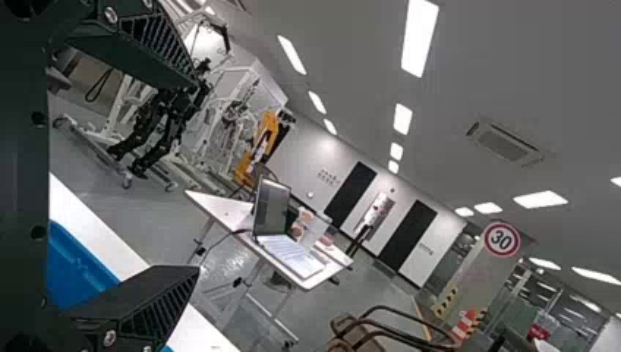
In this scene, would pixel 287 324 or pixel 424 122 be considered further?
pixel 424 122

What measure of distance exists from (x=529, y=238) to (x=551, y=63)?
19.270 feet

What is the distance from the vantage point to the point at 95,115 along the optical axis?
14.683 ft

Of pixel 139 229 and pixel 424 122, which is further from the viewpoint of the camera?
pixel 424 122

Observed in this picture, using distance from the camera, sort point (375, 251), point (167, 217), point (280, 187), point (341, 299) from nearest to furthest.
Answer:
point (280, 187) → point (167, 217) → point (341, 299) → point (375, 251)

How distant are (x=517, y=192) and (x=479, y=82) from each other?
2799 mm

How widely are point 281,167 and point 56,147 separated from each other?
575.5 centimetres

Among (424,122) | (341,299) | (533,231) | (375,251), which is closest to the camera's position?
(341,299)

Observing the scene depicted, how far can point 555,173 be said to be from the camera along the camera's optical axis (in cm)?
384.5

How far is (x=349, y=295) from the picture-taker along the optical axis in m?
4.32

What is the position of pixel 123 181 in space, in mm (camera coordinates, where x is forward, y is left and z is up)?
(2749, 1667, -58)

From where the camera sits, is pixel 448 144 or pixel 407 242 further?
pixel 407 242

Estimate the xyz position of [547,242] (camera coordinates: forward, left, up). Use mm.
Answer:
(6488, -4765, -1404)

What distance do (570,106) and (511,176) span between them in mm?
2218

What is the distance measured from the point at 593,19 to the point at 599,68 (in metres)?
0.44

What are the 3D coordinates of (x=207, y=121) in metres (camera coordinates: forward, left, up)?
(5.303, 1.807, 0.894)

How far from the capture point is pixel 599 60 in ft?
7.04

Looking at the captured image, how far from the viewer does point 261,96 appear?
23.605ft

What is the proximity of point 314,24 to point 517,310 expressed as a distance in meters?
9.30

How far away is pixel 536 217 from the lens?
5.56m

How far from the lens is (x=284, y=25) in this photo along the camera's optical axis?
4.86m

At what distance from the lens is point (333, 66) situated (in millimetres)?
5137

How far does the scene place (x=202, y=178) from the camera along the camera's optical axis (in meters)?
4.66
